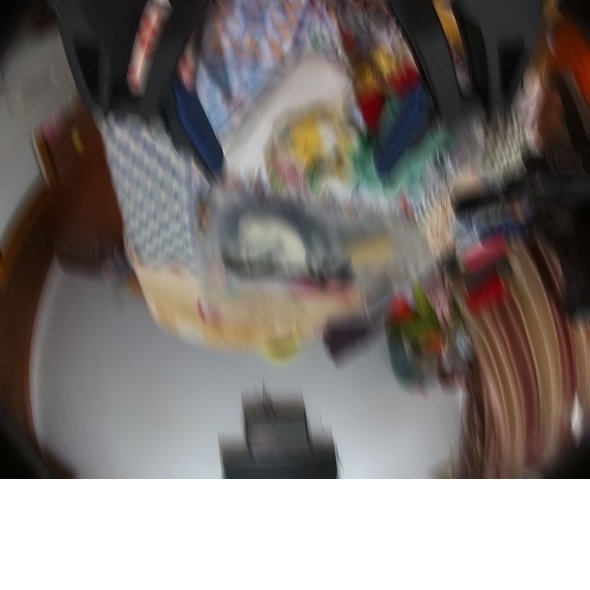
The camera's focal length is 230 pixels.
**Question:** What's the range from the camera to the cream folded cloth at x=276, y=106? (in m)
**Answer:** ~0.137 meters

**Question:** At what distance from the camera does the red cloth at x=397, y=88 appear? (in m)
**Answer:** ~0.130 meters

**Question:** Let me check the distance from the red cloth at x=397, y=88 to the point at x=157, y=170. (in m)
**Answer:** ~0.221 meters

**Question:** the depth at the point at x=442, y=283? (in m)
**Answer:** ~1.018 meters

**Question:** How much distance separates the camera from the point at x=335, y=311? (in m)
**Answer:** ~0.338 meters

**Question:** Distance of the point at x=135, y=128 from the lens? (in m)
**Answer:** ~0.147 meters

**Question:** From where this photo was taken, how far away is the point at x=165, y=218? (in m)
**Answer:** ~0.232 meters

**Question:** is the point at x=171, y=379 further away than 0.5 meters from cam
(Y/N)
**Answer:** Y

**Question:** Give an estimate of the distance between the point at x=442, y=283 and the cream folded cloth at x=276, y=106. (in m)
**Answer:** ~1.211 meters

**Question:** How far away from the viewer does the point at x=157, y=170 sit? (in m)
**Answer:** ~0.184 meters

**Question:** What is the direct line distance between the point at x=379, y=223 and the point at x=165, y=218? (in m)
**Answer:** ~0.254 meters

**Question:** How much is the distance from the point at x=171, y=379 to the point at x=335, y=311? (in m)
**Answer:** ~1.463 meters

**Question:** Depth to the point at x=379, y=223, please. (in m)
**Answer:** ~0.263 meters

